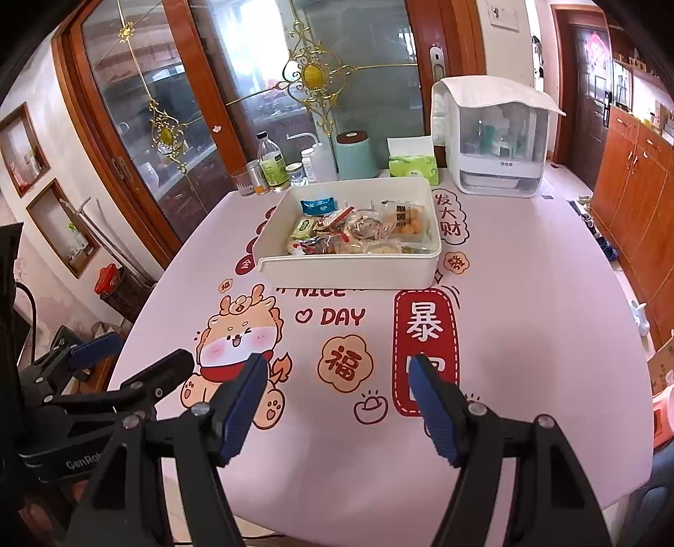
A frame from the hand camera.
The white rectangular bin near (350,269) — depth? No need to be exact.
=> 15 inches.
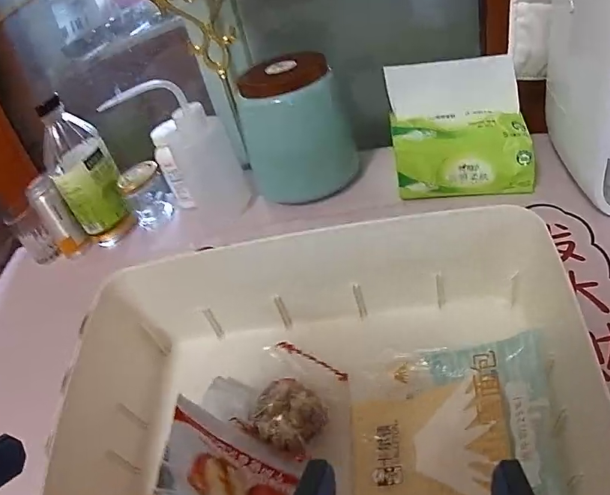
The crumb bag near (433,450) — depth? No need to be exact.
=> 9 inches.
